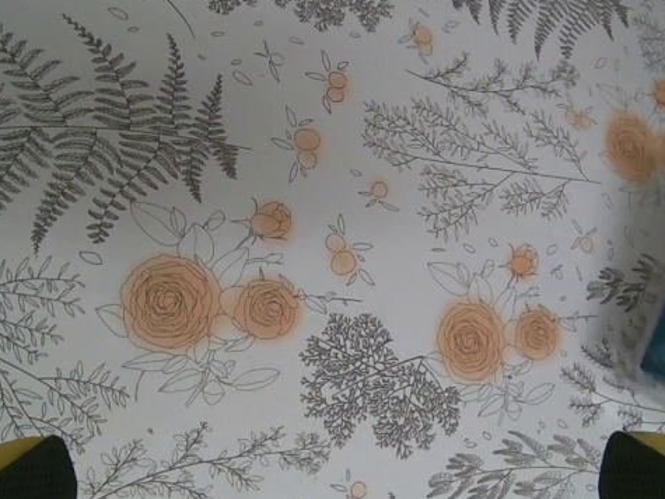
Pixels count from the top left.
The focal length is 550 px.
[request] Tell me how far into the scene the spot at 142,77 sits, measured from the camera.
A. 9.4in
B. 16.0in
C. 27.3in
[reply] A. 9.4in
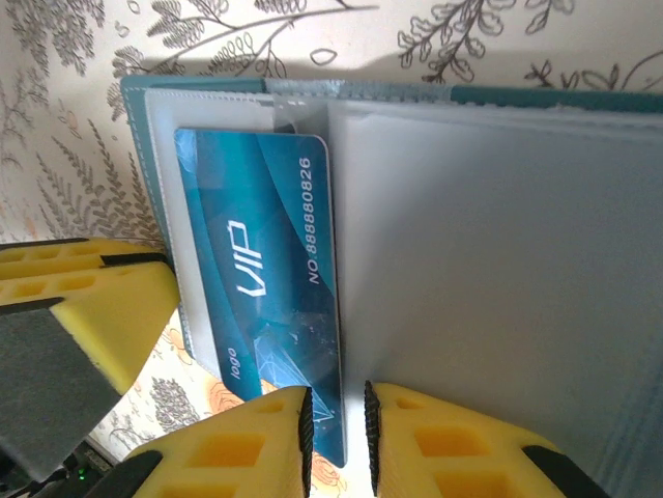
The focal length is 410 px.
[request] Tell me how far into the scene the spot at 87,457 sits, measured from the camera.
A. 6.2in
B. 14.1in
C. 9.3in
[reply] B. 14.1in
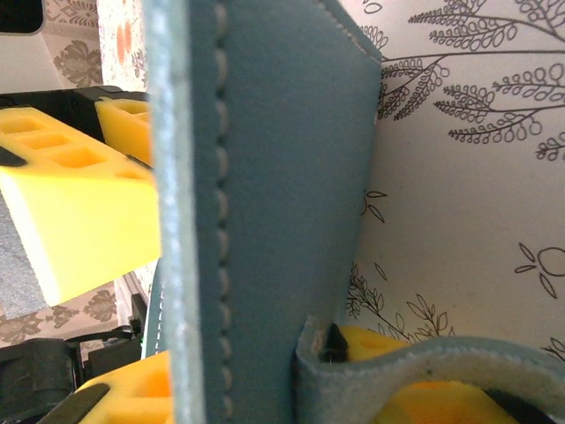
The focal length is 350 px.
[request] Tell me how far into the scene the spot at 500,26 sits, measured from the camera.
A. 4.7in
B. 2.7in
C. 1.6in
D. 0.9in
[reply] B. 2.7in
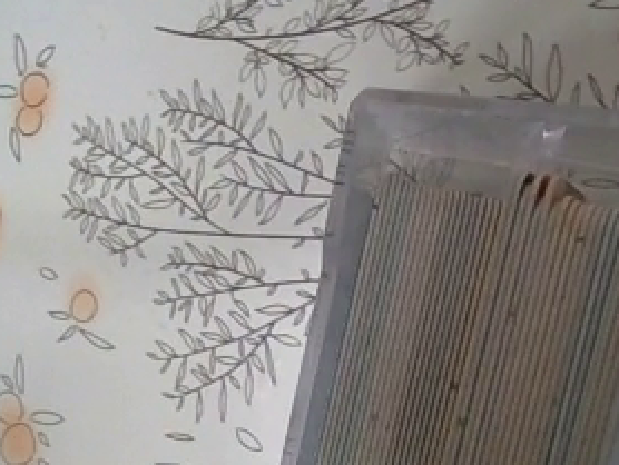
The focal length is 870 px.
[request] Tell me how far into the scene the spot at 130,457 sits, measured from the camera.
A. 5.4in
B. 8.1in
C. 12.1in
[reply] B. 8.1in
